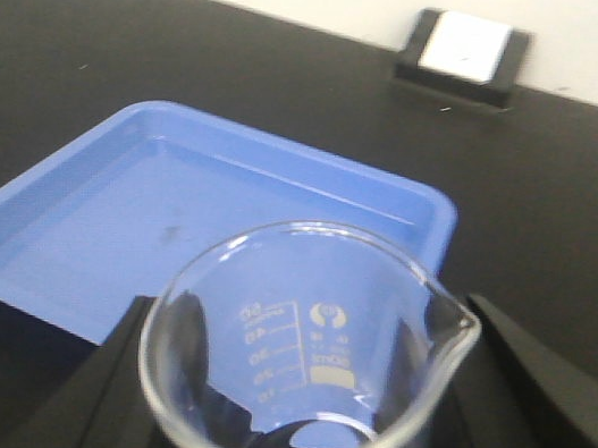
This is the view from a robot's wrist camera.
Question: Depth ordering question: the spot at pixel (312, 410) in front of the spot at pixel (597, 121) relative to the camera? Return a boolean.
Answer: true

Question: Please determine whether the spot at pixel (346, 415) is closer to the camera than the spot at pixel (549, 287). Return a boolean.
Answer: true

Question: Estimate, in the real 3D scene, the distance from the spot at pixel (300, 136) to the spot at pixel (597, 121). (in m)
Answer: 0.379 m

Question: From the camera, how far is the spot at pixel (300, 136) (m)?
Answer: 0.583 m

